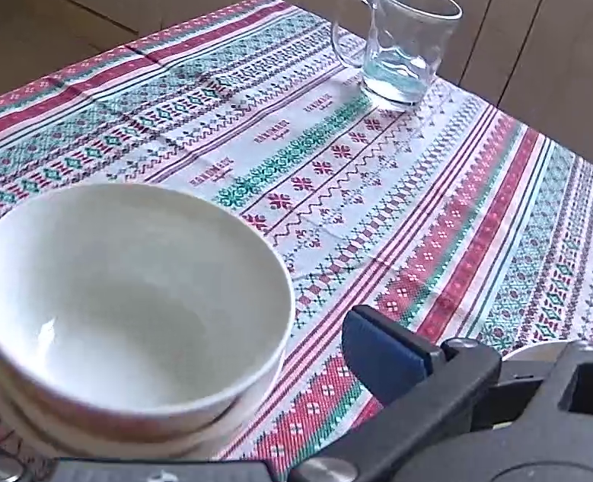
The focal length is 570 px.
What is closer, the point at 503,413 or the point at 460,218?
the point at 503,413

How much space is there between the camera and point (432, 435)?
0.259 ft

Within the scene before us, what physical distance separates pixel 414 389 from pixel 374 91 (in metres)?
0.442

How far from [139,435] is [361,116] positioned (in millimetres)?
372

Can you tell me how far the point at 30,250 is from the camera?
19.4 centimetres

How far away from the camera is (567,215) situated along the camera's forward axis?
44.9 centimetres

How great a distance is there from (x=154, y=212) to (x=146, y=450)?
0.332 ft

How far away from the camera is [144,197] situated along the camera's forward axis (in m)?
0.222

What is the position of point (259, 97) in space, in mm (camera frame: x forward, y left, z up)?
(459, 29, 118)

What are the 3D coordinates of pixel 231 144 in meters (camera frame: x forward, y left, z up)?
(0.405, 0.046, 0.070)

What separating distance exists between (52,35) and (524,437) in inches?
69.25

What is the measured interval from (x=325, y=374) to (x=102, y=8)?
1459 millimetres

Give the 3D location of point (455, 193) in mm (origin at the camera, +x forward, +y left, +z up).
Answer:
(428, -125, 34)

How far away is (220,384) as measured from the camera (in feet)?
0.664

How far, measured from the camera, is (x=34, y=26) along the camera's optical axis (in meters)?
1.531

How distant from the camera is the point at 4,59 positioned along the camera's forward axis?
4.517 feet

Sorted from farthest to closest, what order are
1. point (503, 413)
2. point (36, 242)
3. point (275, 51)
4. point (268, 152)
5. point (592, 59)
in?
1. point (592, 59)
2. point (275, 51)
3. point (268, 152)
4. point (36, 242)
5. point (503, 413)

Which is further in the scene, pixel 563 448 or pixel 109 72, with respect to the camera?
pixel 109 72

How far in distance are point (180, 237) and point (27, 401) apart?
3.79 inches

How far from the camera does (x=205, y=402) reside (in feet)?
0.503

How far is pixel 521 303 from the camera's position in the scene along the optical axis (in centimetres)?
35.9

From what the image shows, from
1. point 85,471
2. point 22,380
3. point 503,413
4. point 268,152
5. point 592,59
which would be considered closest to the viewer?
point 85,471

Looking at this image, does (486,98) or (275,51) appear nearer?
(275,51)
